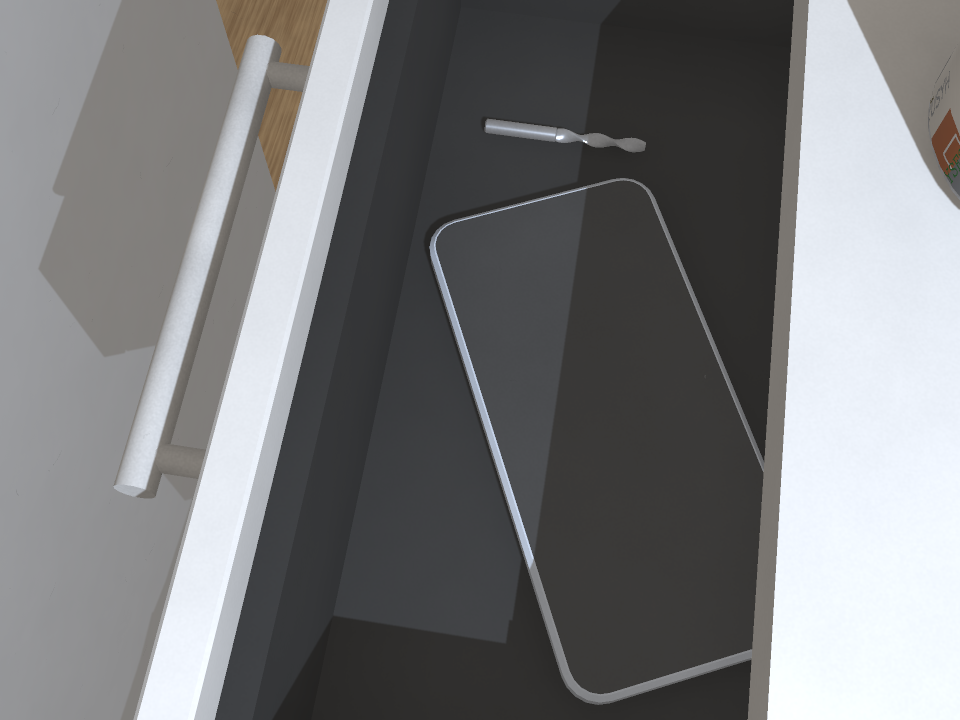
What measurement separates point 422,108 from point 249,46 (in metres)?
0.056

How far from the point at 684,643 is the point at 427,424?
0.100 metres

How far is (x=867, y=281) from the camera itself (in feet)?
0.811

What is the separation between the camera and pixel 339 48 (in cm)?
29.8

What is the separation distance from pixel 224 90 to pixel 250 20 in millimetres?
873

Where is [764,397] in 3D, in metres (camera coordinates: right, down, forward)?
(0.089, 0.012, 0.361)

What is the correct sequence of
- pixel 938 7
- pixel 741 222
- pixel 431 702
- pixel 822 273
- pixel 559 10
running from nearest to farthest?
1. pixel 822 273
2. pixel 938 7
3. pixel 431 702
4. pixel 741 222
5. pixel 559 10

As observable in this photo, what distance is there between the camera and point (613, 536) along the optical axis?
335 mm

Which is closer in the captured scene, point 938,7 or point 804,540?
point 804,540

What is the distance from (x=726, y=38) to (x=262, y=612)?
27.1 cm

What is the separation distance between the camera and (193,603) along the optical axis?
9.46 inches

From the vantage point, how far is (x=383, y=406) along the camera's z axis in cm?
36.0

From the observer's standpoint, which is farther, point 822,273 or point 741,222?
point 741,222

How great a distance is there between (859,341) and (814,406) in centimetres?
1.8

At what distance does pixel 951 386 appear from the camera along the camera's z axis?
0.779 feet

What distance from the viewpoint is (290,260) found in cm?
27.3

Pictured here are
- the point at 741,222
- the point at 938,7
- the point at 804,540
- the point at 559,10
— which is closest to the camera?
the point at 804,540

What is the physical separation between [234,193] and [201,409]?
118.1 centimetres

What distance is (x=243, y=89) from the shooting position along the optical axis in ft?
1.131

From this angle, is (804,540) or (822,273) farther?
(822,273)

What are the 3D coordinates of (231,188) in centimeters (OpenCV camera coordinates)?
(-7.1, -4.9, 33.3)

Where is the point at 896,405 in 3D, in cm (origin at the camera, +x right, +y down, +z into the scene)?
(8.5, 0.9, 23.6)

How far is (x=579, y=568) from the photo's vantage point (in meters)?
0.331
